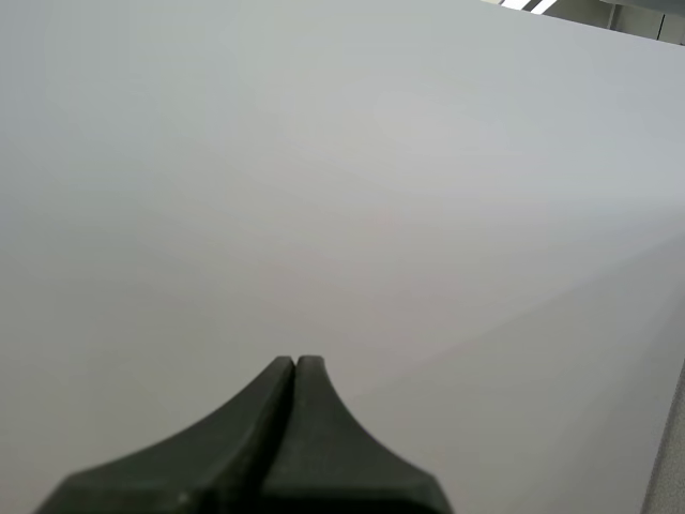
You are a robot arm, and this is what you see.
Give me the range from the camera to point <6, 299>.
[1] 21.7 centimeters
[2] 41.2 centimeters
2
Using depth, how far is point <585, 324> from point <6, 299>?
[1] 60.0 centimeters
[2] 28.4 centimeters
1
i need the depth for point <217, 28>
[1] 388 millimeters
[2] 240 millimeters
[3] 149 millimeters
1
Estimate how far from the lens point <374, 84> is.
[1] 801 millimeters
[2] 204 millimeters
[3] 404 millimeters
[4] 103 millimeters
3
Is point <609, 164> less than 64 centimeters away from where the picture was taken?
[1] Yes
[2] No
1
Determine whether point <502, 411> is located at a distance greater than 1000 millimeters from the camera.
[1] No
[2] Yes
1
